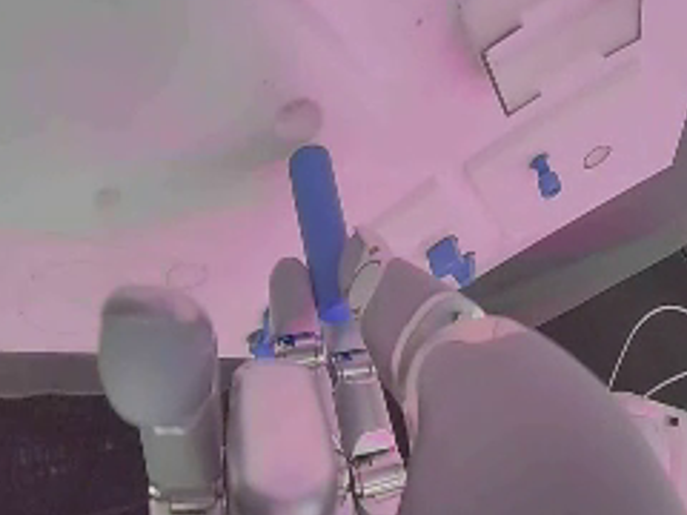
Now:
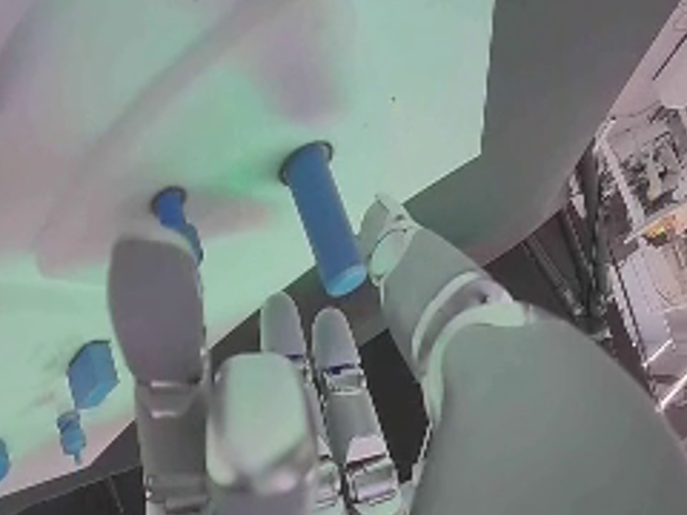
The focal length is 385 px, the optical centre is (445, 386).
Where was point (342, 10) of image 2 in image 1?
[631, 78]
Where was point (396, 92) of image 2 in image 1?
[639, 119]
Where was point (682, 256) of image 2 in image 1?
out of view
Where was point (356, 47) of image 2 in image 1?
[630, 95]
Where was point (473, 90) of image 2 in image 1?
[674, 120]
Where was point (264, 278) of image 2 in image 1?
[531, 226]
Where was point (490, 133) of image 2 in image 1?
[678, 148]
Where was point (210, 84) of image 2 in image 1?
[576, 102]
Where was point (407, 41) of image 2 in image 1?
[651, 93]
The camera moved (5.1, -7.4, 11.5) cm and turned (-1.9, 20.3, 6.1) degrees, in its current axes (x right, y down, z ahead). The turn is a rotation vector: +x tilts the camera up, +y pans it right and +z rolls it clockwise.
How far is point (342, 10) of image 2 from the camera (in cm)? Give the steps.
Same point in image 1: (631, 78)
Lens distortion: too large to triangulate
Depth by eye ≈ 8.4 cm
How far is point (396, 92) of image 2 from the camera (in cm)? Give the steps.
Same point in image 1: (639, 119)
Lens distortion: too large to triangulate
Depth by eye ≈ 13.1 cm
